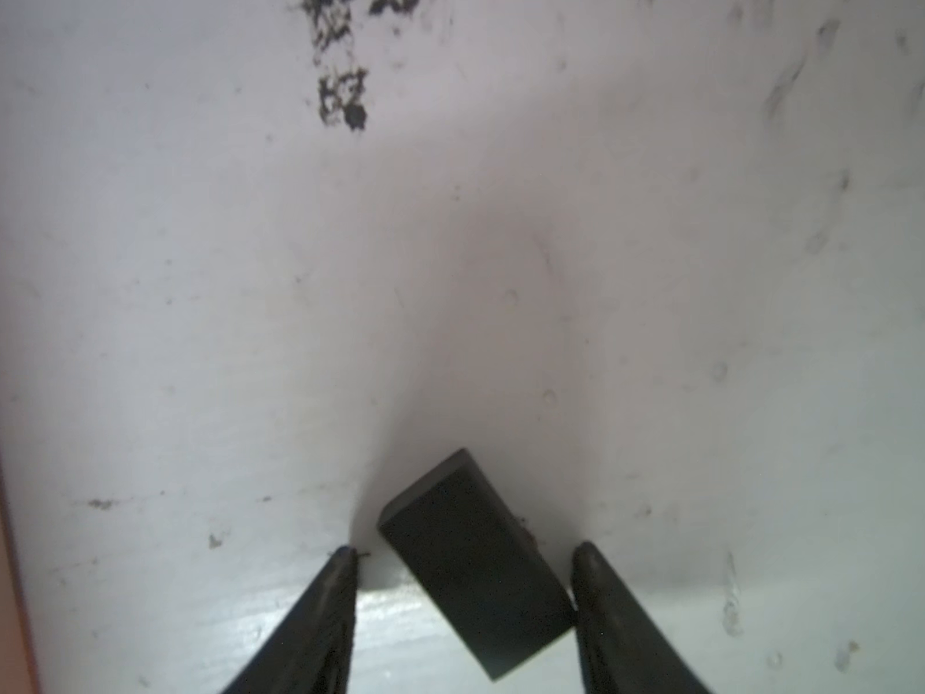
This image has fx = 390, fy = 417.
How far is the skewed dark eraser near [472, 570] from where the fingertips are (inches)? That's about 0.4 inches.
